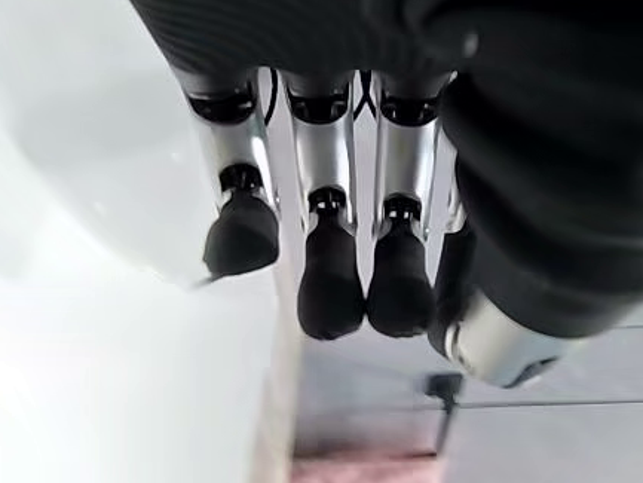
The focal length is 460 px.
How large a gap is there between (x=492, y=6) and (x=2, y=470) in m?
0.213

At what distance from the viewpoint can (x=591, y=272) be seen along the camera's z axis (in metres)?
0.062

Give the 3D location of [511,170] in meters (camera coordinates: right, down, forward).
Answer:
(0.026, -0.010, 0.062)

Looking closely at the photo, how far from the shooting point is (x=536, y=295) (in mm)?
83

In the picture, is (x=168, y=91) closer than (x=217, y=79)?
No

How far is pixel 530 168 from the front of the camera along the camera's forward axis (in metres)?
0.059

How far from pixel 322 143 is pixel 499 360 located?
0.086 meters

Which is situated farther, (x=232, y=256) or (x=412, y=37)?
(x=232, y=256)

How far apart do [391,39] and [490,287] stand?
0.171ft

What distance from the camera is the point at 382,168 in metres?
0.144

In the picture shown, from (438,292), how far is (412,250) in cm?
1.6

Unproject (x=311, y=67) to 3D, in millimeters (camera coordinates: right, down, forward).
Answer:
(-1, -28, 80)

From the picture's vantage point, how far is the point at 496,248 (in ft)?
0.244

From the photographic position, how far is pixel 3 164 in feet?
0.962

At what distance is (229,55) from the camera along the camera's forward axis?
0.286 ft

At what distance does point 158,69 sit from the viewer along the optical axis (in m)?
0.357

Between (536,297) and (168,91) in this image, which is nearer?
(536,297)

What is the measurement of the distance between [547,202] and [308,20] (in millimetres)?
43

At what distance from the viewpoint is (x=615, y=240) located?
57 millimetres

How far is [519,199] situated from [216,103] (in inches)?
3.98

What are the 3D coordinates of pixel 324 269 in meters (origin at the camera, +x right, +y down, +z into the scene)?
(0.001, 0.009, 0.142)

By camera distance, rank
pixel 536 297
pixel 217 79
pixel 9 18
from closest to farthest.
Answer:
pixel 536 297
pixel 217 79
pixel 9 18

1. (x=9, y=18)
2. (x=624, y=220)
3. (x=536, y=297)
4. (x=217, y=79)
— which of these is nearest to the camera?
(x=624, y=220)
